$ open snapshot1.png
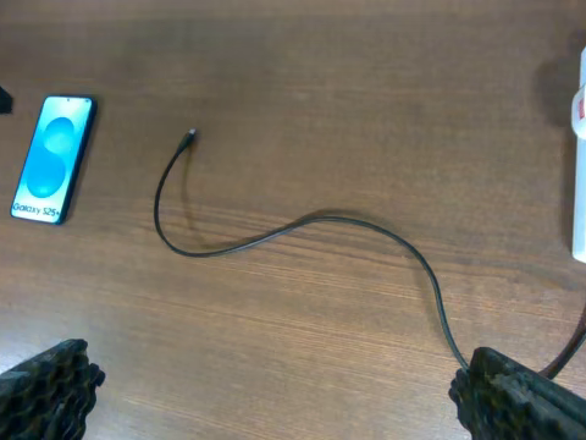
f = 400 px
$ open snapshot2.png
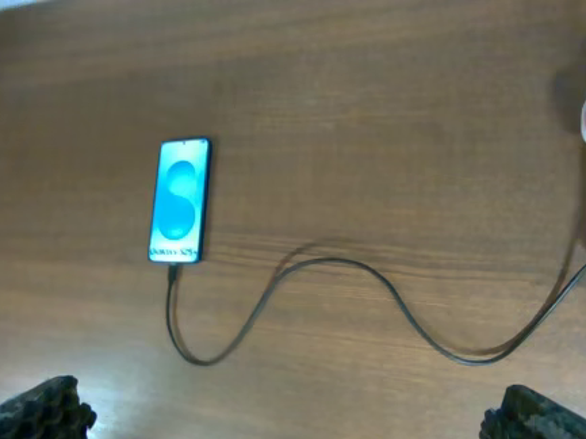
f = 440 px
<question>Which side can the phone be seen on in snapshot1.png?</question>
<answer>Left.</answer>
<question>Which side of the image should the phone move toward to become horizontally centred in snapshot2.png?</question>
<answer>Right.</answer>
